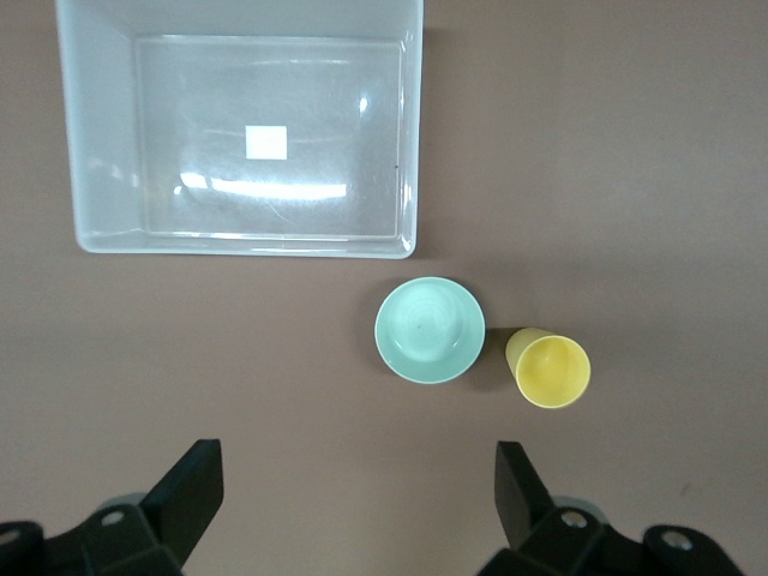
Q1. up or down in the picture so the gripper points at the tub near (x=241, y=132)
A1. up

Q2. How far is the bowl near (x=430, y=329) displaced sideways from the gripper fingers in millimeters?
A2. 59 mm right

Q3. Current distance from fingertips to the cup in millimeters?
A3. 403 mm

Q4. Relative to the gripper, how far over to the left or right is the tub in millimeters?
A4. 152 mm left

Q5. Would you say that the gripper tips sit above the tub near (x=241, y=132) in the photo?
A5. no

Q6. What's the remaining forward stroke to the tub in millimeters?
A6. 368 mm

